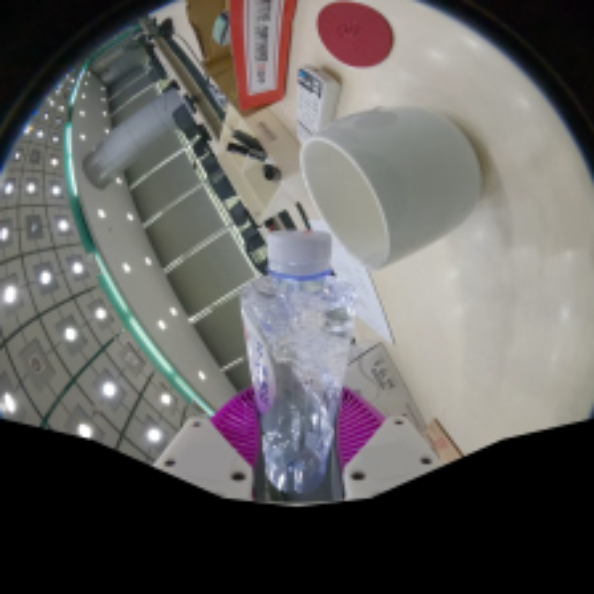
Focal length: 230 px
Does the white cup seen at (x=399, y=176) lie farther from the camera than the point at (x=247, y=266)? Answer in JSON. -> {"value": false}
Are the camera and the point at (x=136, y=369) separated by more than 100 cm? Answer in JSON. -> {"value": true}
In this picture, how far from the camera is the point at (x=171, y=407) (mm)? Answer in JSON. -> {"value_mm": 2622}
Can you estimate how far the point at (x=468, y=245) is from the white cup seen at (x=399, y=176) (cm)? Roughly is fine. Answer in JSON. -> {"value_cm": 12}
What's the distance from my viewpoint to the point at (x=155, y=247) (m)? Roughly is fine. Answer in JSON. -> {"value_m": 4.71}
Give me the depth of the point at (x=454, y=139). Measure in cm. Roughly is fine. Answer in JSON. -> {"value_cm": 8}
